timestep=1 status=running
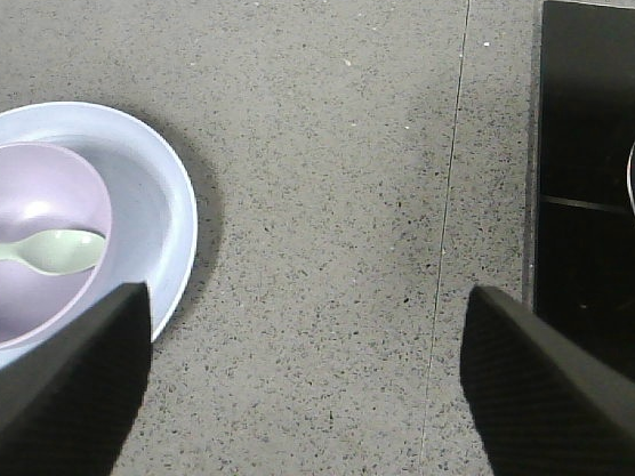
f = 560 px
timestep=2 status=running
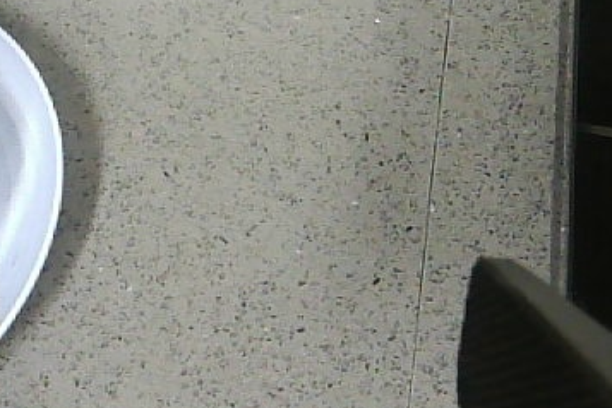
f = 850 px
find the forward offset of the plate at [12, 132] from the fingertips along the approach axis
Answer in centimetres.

26.8

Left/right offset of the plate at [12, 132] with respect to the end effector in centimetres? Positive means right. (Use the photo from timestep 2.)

-10.2

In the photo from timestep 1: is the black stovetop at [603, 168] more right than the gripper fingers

yes

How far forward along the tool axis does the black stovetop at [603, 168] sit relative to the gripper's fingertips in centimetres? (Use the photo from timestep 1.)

27.9

